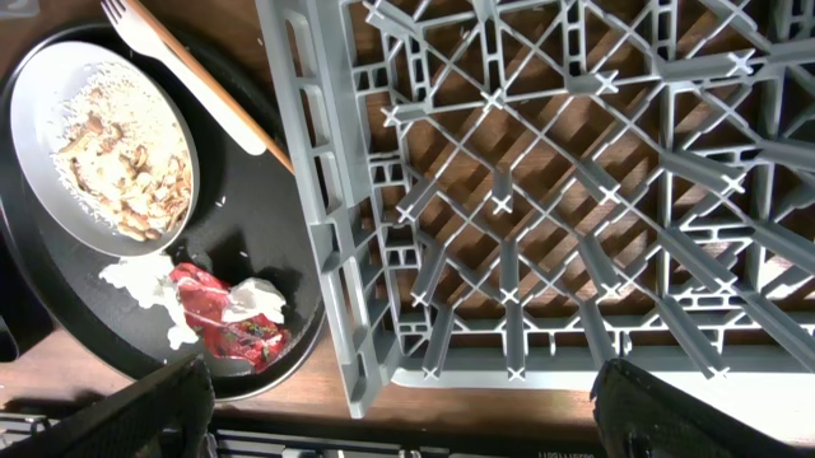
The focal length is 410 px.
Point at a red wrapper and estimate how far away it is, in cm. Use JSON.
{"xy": [250, 339], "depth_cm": 38.0}
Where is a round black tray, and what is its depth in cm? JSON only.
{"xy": [256, 224], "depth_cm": 36.3}
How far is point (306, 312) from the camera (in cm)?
37.9
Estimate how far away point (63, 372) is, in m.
0.499
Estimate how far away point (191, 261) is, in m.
0.395
